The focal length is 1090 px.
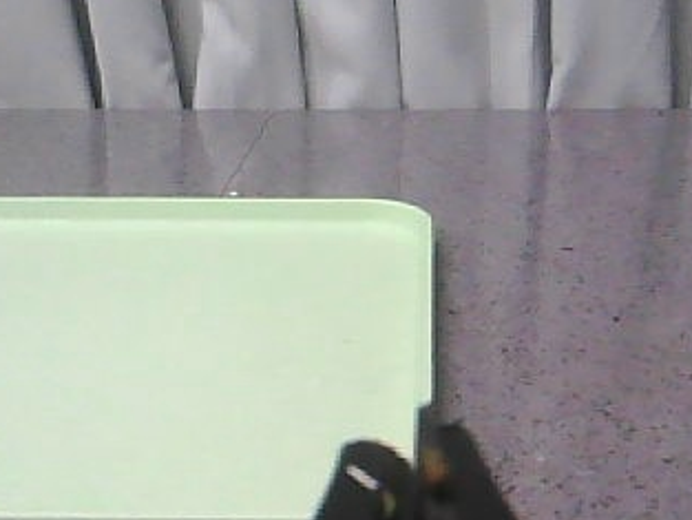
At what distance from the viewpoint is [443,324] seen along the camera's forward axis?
16.42 inches

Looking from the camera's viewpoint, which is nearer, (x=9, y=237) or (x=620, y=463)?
(x=620, y=463)

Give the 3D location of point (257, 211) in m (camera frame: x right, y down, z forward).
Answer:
(-0.042, -0.023, 0.525)

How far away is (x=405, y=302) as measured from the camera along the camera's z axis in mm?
433

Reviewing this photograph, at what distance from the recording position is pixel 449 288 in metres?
0.45

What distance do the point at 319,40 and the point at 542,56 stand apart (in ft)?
0.50

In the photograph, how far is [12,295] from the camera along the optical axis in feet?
1.47

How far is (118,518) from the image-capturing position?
28.4 cm

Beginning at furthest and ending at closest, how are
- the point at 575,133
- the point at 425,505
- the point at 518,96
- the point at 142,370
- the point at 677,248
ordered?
1. the point at 518,96
2. the point at 575,133
3. the point at 677,248
4. the point at 142,370
5. the point at 425,505

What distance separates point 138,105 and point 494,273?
389 mm

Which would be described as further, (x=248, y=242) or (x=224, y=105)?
(x=224, y=105)

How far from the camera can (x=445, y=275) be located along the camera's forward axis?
0.46 metres

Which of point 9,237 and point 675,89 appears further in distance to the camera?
point 675,89

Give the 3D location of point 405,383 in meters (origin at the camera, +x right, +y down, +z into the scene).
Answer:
(0.020, 0.042, 0.369)

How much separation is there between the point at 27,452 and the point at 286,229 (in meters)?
0.21

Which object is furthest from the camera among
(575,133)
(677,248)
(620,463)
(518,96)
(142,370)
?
(518,96)

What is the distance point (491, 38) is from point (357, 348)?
39.2 cm

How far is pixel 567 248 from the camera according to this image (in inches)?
19.24

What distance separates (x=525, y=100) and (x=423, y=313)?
361 mm

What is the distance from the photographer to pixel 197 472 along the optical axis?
323 millimetres

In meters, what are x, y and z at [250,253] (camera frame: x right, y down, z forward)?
(-0.042, -0.003, 0.487)

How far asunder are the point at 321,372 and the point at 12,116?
0.45m

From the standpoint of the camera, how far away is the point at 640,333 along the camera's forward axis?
40.5 cm
